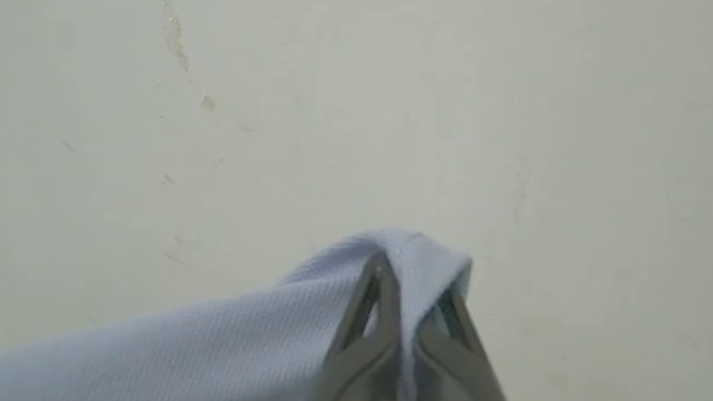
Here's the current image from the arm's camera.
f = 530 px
Not the pixel distance, the real one: how far is pixel 234,43 from pixel 157,7? [cm] A rough figure will do.
9

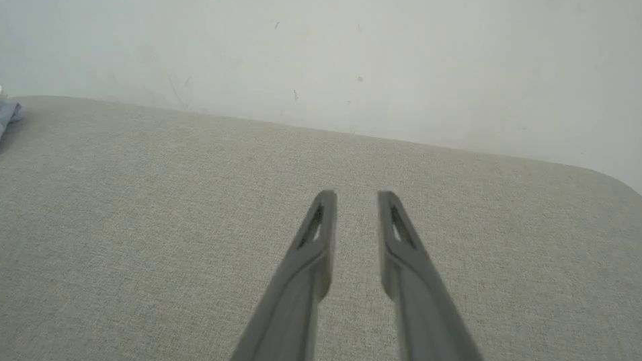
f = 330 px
Not the pixel distance, the real one: how far is pixel 579,272 from pixel 103,331? [cm] A rough figure will do.
40

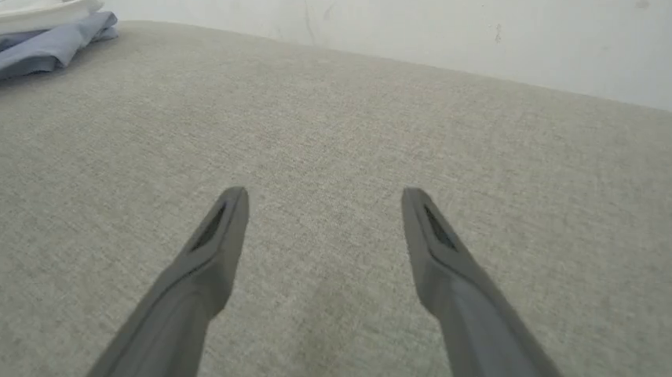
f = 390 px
Not the pixel distance, the real one: how far is pixel 394,243 from pixel 159,100? [cm] A rough figure will do.
19

